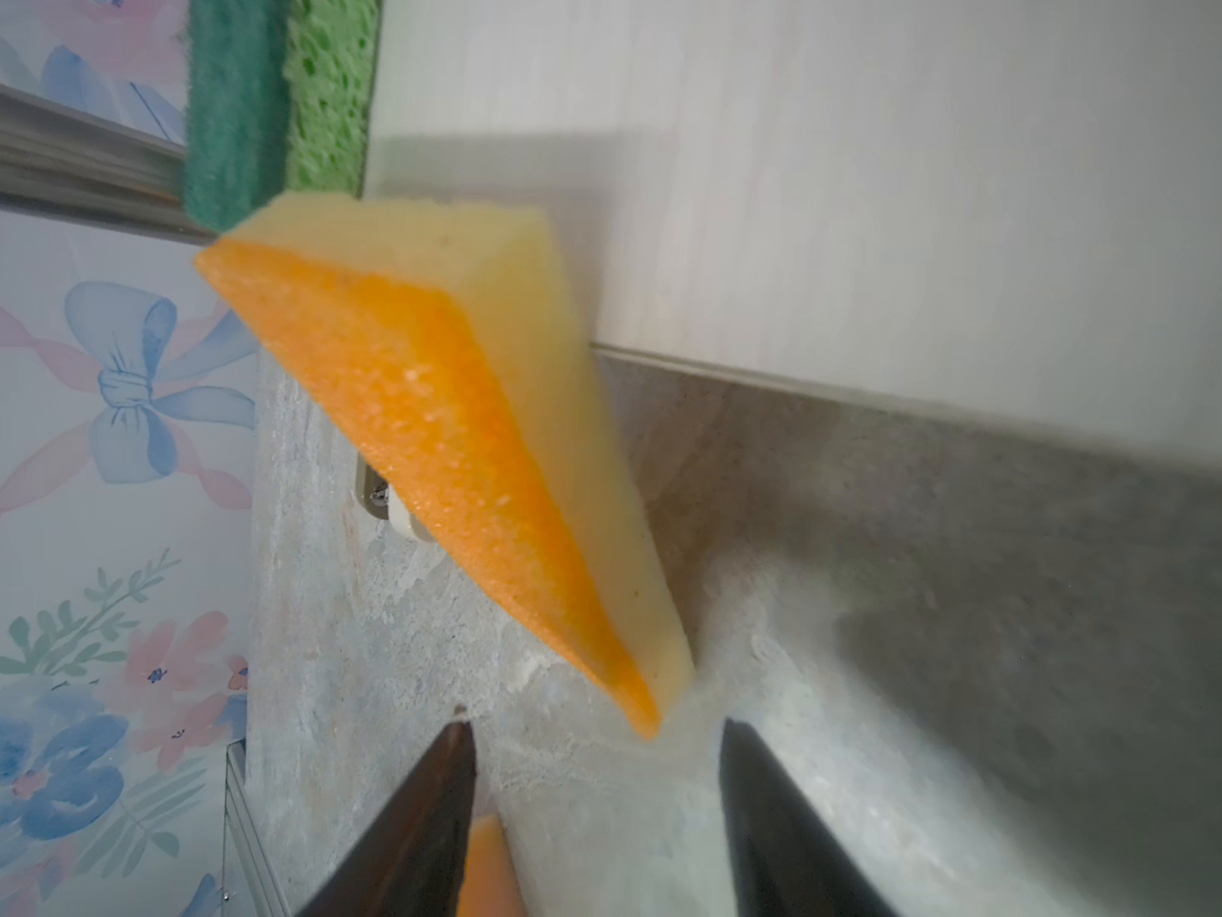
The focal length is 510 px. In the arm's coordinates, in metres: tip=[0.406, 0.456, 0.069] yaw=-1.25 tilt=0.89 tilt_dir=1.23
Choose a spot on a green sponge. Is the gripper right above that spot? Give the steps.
Green sponge: pixel (321, 131)
Going straight down, the gripper lands at: (721, 677)
Error right in the image ≈ -0.042 m
Error up in the image ≈ 0.112 m
Image right, in the arm's axes = (cos(yaw), sin(yaw)) = (cos(-1.25), sin(-1.25)) = (0.315, -0.949)
Image up, in the arm's axes = (-sin(yaw), cos(yaw)) = (0.949, 0.315)
Move = error right × image right + error up × image up = -0.042 × (0.315, -0.949) + 0.112 × (0.949, 0.315) = (0.093, 0.075) m
New position = tip + move = (0.406, 0.456) + (0.093, 0.075) = (0.499, 0.531) m
Length of the move = √(0.093² + 0.075²) = 0.119 m
Lined up (within 0.02 m)? 0.119 ≥ 0.02, so no
